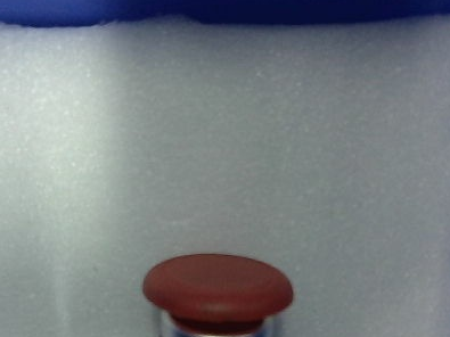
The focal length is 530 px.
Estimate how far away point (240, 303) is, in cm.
14.4
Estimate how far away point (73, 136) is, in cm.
16.7
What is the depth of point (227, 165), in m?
0.169
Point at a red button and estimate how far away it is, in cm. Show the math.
Location: (207, 290)
Opposite edges: (142, 288), (291, 298)
Size in the image = √((291 − 142)² + (298 − 288)²) = 149 px
Actual size ≈ 4.4 cm
Depth = focal length × actual size ÷ size in the image = 530 × 4.4 ÷ 149 = 15.7 cm
